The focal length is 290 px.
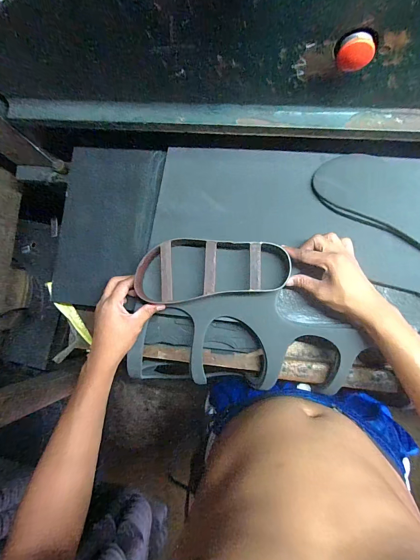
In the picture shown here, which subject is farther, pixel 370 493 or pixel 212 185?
pixel 212 185

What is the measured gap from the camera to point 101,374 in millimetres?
429

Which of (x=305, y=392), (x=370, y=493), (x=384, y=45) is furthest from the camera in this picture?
(x=305, y=392)

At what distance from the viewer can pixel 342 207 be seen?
0.474 meters

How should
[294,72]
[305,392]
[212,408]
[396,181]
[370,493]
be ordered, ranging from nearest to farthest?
[370,493] < [294,72] < [396,181] < [305,392] < [212,408]

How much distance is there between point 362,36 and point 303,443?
0.455m

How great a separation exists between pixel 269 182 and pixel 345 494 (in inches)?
17.33

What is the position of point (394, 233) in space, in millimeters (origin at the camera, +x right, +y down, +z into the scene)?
(296, -74, 458)

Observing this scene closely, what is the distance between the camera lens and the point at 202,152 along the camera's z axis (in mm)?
492

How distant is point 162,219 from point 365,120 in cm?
34.2

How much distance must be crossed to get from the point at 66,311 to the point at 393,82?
2.031ft

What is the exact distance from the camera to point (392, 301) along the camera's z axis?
1.541 feet

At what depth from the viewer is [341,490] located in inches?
10.97

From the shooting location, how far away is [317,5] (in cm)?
29.5

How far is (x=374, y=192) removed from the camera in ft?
1.497

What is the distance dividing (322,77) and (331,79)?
0.040 feet

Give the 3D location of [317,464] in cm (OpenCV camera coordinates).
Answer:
(11.7, 20.0, 31.1)

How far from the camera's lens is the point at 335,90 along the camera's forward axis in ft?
1.227

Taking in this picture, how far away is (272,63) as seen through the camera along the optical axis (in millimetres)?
348

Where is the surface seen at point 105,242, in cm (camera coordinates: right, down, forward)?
(-19.6, -7.0, 53.7)

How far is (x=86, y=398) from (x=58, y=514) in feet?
0.423

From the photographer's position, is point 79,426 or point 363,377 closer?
point 79,426

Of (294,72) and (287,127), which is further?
(287,127)
